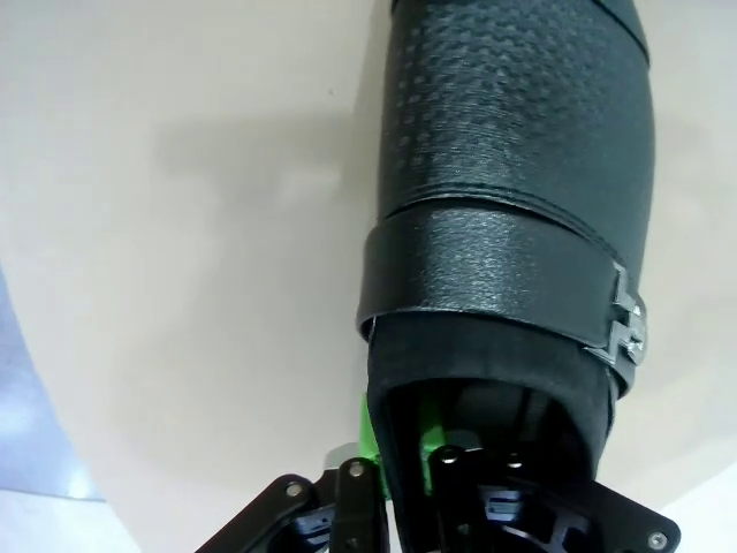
**Which is at less depth: the shoe at x=507, y=220 or the spot at pixel x=271, y=427? Format: JSON**
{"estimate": "shoe at x=507, y=220"}

**Which is at less depth: the spot at pixel x=650, y=363 or the spot at pixel x=332, y=324? Format: JSON**
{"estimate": "spot at pixel x=332, y=324"}

**Which is at less depth: the spot at pixel x=628, y=325 or the spot at pixel x=203, y=358? Format: JSON**
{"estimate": "spot at pixel x=628, y=325"}

**In this picture, how far from the camera is the spot at pixel x=521, y=59? Give it in cm. Format: JSON**
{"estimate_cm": 9.7}

**If I drew a straight line from the spot at pixel x=650, y=363 to the shoe at x=507, y=220, how long would it be? Give it in cm. Format: JSON**
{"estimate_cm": 21.1}

**What's the distance from my viewpoint to the spot at pixel x=622, y=119? Give it in cm. Format: JSON**
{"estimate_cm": 10.4}

